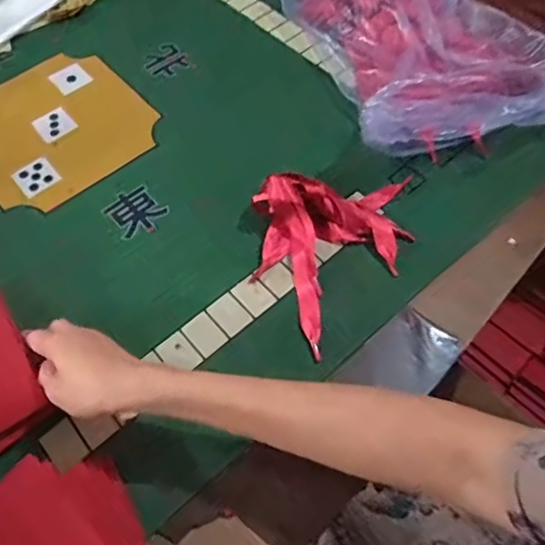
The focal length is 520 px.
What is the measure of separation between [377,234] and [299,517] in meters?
0.31

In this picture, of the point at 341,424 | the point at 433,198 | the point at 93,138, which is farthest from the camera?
the point at 433,198

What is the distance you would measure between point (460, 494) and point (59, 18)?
0.74 meters

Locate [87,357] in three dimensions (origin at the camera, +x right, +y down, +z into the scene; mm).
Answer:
(-141, 65, 392)

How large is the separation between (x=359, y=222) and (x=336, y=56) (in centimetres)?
25.1

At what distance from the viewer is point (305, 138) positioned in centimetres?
70.9

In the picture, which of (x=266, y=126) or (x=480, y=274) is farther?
(x=266, y=126)

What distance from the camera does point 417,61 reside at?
60.7 cm

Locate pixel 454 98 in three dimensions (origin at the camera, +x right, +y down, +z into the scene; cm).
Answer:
(18.0, -17.4, 53.1)

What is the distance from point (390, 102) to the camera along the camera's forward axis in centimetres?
50.6

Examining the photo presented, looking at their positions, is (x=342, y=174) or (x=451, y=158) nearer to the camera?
(x=451, y=158)

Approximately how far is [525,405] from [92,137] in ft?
2.16

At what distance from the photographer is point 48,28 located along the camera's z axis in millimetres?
695

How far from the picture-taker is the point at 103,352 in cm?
40.0

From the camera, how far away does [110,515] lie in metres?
0.39

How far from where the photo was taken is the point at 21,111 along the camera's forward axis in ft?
2.03

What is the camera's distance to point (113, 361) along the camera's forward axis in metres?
0.39

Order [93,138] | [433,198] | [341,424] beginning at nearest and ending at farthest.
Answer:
[341,424], [93,138], [433,198]

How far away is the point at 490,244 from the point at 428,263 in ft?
0.42

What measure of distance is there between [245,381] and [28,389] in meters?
0.20

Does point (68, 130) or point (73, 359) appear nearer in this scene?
point (73, 359)

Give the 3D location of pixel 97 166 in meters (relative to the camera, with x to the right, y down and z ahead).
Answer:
(-0.200, -0.122, 0.580)

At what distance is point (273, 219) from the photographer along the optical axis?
555 mm
